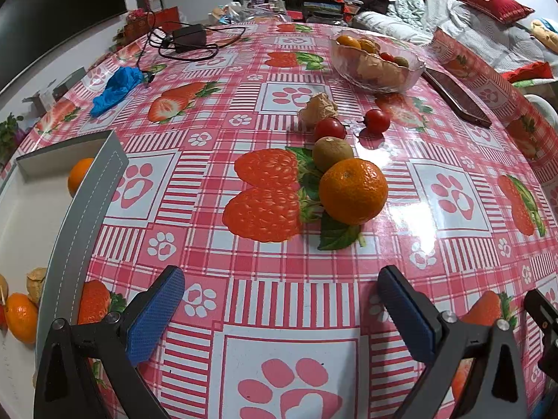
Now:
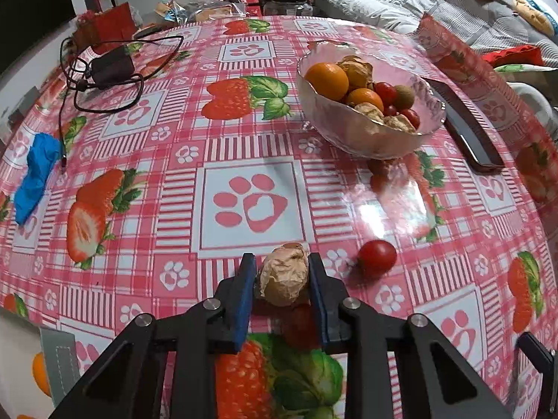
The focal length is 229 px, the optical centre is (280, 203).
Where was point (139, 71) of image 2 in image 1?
[212, 43]
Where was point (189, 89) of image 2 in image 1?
[254, 53]
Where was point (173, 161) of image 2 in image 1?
[245, 79]
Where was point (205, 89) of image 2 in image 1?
[266, 54]
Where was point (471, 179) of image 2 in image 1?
[457, 120]
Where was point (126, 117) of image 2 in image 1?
[205, 62]
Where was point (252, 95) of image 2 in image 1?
[299, 59]
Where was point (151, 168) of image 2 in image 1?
[228, 81]
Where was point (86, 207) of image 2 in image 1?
[171, 97]
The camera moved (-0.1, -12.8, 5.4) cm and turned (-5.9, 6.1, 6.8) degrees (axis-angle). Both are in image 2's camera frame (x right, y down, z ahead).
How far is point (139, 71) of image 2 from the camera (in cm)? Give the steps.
Same point in image 1: (212, 43)
Lens distortion: too large to triangulate
Depth by eye: about 25.0 cm
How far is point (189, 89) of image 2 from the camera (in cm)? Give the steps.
Same point in image 1: (254, 53)
Lens distortion: too large to triangulate
Depth by eye: about 20.8 cm
